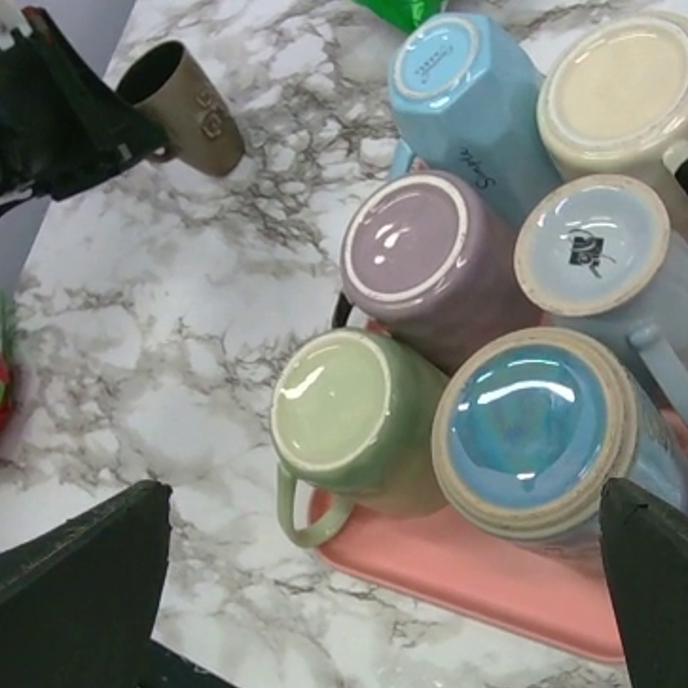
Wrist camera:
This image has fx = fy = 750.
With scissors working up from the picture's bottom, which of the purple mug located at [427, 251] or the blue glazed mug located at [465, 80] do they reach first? the purple mug
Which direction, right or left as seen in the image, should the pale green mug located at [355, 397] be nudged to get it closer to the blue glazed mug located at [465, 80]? right
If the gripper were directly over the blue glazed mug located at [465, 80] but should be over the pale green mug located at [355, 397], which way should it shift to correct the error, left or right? left
